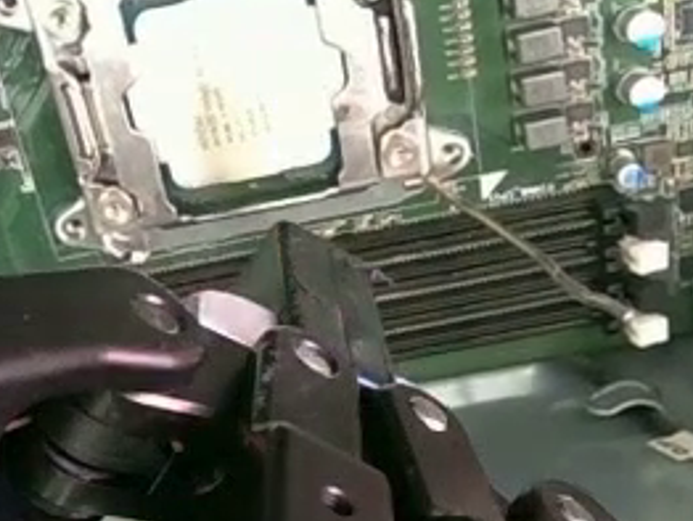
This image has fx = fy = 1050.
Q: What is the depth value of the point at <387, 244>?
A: 27.2 centimetres.
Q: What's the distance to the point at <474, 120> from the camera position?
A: 26.1 centimetres.
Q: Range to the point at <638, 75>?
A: 25.6 centimetres.
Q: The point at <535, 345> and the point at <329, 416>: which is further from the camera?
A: The point at <535, 345>.
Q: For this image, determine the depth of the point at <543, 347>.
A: 28.9 centimetres.
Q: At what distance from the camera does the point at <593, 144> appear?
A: 26.7 centimetres.
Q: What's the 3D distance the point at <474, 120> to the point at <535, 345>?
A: 6.6 centimetres.
